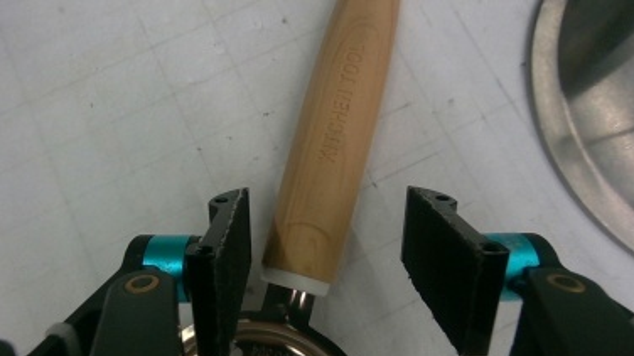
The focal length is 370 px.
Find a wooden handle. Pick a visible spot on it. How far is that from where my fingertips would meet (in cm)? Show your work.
Where the fingertips would meet: pixel (318, 223), depth ≈ 11.2 cm
Wooden handle: pixel (343, 97), depth ≈ 10.7 cm
Ahead = object depth − fingertip depth = 10.7 − 11.2 = -0.5 cm
Right of the fingertips ≈ 0.7 cm
Down from the fingertips ≈ -3.7 cm
Distance = √(ahead² + right² + down²) = √((-0.5)² + 0.7² + (-3.7)²) = 3.8 cm
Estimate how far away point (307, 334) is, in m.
0.103
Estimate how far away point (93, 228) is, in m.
0.120
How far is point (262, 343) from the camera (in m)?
0.102
